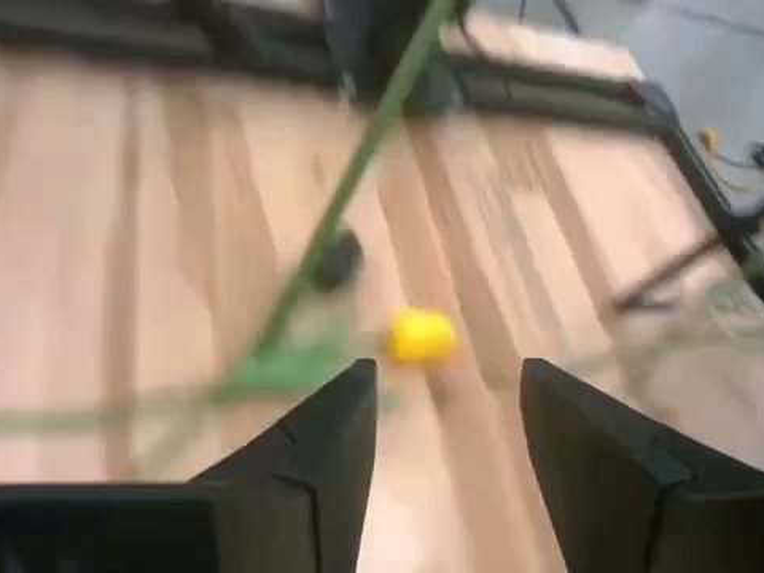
The fingertips would draw even with the yellow tulip located at (420,333) after a forward move of 206 mm.
